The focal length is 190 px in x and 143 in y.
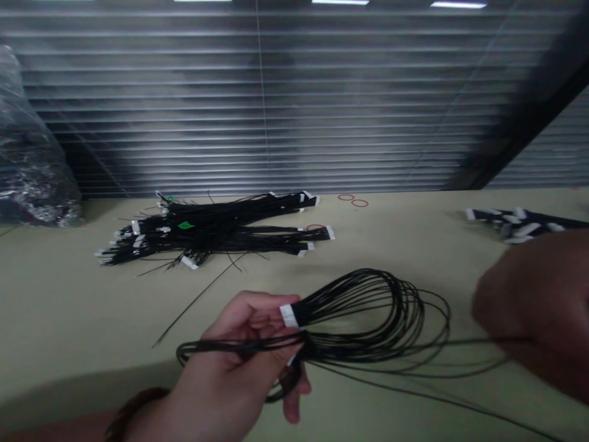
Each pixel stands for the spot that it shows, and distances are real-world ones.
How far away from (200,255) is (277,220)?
0.162m

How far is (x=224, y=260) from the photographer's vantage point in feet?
0.888

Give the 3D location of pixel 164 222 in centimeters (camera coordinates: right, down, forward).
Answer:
(-23.6, 0.4, 33.2)

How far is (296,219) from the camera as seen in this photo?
38.6 cm

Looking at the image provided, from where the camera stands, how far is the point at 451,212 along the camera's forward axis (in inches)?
17.28

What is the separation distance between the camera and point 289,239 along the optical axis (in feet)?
1.042

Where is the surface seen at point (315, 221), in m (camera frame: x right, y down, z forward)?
(0.040, 0.000, 0.387)

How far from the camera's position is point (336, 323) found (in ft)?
0.693

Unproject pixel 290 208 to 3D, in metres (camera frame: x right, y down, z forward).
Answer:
(-0.010, -0.034, 0.407)

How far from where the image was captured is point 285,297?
0.148 m

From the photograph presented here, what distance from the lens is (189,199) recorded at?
443 mm

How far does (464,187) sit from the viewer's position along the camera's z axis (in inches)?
21.76

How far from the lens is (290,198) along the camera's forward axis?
407 millimetres
